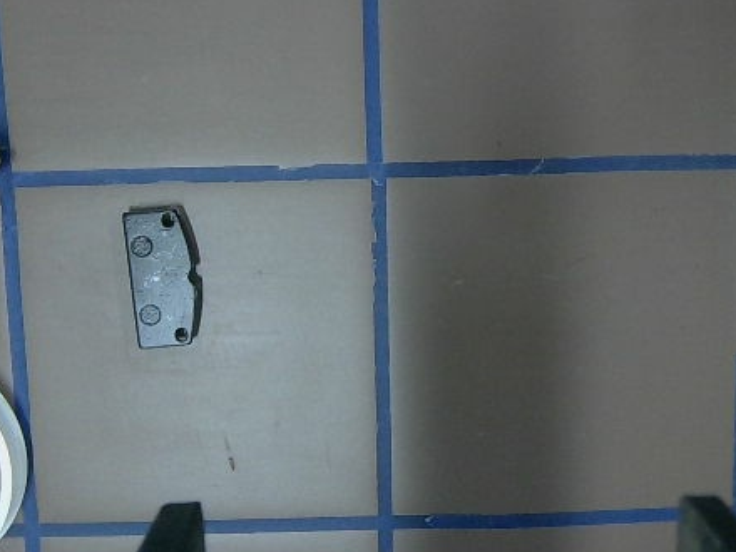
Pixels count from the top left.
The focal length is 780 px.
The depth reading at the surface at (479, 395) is 0.521 m.
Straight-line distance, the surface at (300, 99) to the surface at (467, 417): 0.237 m.
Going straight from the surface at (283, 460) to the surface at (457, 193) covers 0.214 m.
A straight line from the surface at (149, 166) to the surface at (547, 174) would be 0.256 m long.
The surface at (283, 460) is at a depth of 0.530 m.
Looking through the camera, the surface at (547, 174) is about 0.496 m away.
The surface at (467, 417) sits 0.524 m from the camera.
